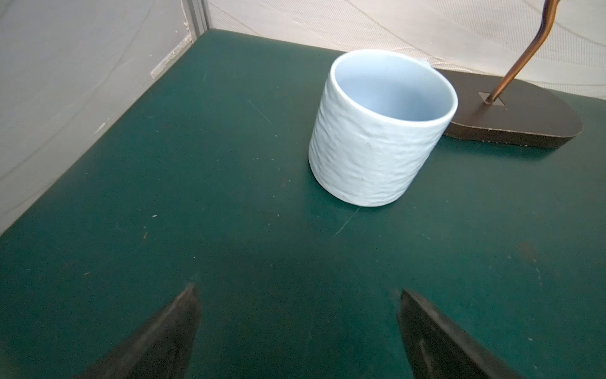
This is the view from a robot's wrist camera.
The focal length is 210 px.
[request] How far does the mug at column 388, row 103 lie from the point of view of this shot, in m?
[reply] 0.198 metres
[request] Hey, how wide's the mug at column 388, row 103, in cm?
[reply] 8.4 centimetres
